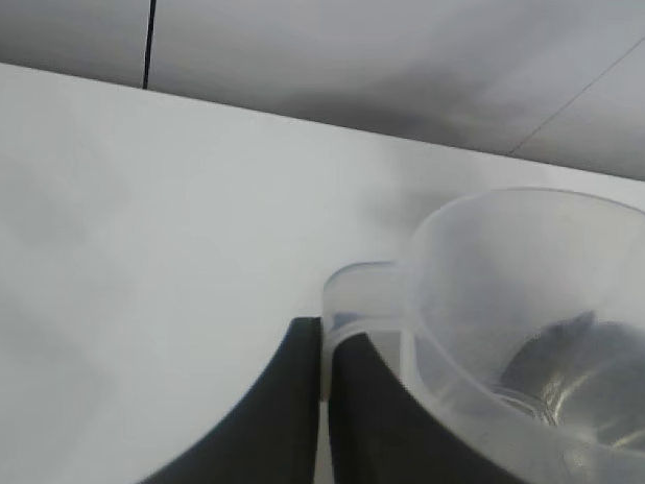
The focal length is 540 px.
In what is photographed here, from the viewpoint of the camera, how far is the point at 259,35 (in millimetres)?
414

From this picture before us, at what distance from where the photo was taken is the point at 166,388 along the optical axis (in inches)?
12.23

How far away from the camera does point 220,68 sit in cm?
44.2

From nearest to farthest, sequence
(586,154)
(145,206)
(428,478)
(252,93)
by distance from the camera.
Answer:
(428,478), (145,206), (252,93), (586,154)

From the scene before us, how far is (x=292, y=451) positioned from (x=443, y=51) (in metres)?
0.43

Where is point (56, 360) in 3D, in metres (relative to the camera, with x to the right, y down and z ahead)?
(-0.144, 0.064, 0.298)

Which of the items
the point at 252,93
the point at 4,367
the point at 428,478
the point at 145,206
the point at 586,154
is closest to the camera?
the point at 428,478

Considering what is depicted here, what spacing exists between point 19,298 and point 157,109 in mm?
162

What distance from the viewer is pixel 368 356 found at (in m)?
0.10

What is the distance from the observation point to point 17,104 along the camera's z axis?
0.35 metres

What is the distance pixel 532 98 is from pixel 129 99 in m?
0.36

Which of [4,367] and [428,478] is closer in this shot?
[428,478]

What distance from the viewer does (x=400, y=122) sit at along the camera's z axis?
52.4cm

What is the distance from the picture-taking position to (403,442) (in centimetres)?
7.2

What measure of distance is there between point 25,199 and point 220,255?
0.394 feet

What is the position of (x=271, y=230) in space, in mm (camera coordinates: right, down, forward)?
(-36, -9, 381)

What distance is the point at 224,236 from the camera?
1.200ft

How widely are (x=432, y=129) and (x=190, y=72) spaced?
24.0 centimetres

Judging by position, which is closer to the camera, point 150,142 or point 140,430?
point 140,430

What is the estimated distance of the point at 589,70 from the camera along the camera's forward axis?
47.6cm

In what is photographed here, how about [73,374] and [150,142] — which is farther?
[150,142]

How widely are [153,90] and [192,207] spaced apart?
148mm

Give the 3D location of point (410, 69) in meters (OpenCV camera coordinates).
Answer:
(0.076, -0.148, 0.458)
